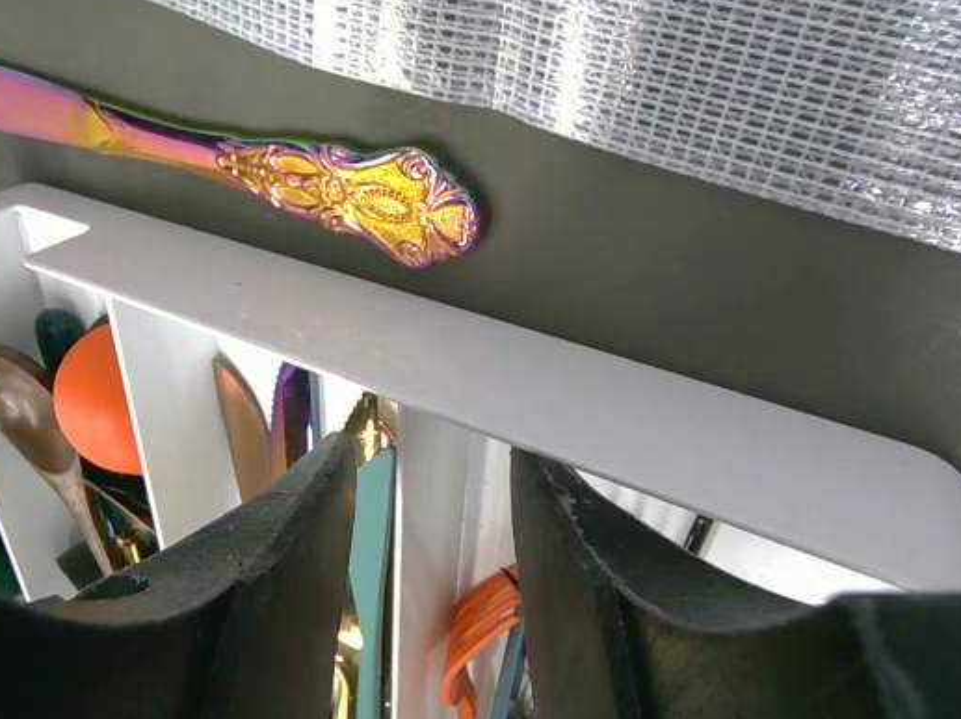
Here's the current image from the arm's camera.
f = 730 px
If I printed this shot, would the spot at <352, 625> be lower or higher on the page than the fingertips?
lower

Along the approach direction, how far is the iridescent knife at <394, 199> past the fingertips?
45mm

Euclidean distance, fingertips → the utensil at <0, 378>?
148mm

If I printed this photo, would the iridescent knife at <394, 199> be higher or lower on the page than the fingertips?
higher

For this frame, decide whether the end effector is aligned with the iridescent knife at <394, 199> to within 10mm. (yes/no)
no

